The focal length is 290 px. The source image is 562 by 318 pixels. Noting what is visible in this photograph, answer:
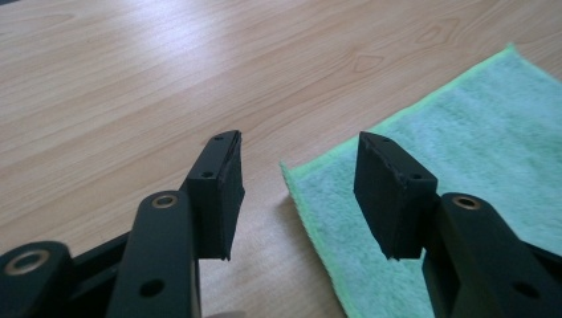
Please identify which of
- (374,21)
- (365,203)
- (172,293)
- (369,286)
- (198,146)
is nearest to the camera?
(172,293)

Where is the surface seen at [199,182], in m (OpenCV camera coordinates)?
(-0.022, 0.006, 0.077)

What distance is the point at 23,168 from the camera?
0.163m

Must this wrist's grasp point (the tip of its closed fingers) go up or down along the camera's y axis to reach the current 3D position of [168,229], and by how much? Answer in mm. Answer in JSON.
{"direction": "down", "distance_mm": 20}

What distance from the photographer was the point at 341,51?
22.9 cm

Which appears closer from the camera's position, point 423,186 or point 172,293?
point 172,293

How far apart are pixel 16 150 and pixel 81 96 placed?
0.162 feet

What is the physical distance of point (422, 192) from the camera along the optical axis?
0.248ft

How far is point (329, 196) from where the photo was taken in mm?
159

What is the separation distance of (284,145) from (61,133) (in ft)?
0.453

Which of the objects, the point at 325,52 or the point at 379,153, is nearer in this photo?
the point at 379,153

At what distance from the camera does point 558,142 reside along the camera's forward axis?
0.193 meters

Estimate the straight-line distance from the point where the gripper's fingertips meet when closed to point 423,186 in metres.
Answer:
0.048

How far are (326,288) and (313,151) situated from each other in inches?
3.08

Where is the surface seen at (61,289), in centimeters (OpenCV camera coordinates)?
(-4.2, 2.5, 5.4)

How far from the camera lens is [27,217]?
14.9 centimetres

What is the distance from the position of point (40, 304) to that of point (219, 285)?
9.7 cm

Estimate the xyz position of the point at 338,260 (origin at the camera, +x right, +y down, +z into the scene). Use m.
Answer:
(0.029, 0.051, 0.145)

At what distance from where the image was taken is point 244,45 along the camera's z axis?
226mm

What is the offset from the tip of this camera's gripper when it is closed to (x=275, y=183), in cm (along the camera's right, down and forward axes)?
(-0.8, 1.9, 5.9)

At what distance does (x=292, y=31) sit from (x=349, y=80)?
0.068 m

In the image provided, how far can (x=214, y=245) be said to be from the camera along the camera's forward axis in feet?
0.269

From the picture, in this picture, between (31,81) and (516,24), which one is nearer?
(31,81)

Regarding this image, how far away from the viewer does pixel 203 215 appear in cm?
7.9

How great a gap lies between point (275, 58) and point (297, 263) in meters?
0.150

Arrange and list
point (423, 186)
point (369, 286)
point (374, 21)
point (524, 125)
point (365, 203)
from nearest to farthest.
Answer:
point (423, 186) → point (365, 203) → point (369, 286) → point (524, 125) → point (374, 21)

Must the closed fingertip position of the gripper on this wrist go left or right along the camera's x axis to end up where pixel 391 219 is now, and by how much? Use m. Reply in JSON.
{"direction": "right", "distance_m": 0.027}
